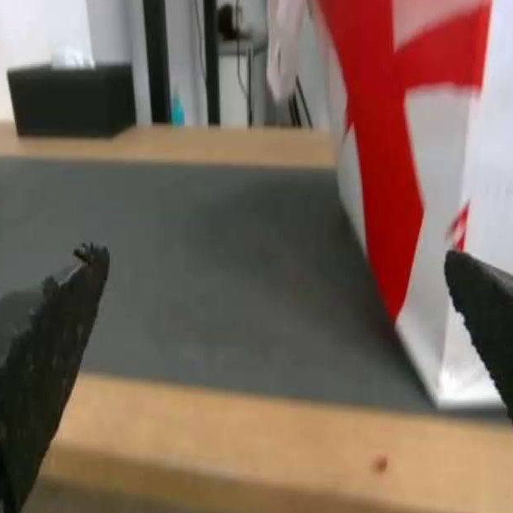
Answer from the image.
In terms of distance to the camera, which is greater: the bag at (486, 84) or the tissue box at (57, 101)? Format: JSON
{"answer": "tissue box"}
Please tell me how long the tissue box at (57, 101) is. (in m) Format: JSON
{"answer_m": 0.233}
